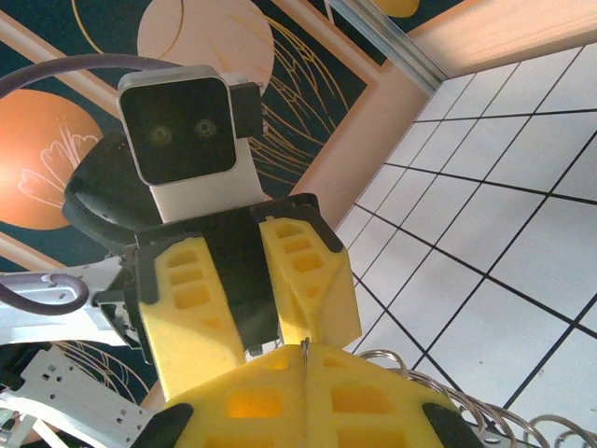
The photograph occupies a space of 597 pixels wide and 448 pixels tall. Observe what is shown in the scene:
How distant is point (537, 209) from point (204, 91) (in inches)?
13.81

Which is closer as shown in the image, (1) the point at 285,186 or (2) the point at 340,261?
(2) the point at 340,261

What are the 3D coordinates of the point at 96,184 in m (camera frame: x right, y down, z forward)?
(-0.117, -0.025, 0.212)

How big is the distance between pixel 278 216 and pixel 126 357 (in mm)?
794

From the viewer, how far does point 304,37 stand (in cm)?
71.8

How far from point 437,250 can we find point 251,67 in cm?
50.4

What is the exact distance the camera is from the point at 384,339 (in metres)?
0.444

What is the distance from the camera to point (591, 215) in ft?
1.020

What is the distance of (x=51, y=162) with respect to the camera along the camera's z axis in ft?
2.261

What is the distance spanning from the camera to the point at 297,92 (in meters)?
0.741

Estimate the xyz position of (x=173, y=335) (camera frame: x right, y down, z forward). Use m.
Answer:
(-0.036, 0.031, 0.107)

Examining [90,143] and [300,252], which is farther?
[90,143]

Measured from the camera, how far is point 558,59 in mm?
465

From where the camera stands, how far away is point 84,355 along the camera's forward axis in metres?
0.785

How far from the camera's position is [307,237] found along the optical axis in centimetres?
14.4

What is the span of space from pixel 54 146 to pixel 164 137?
673 mm

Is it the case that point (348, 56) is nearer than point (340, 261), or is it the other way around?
point (340, 261)
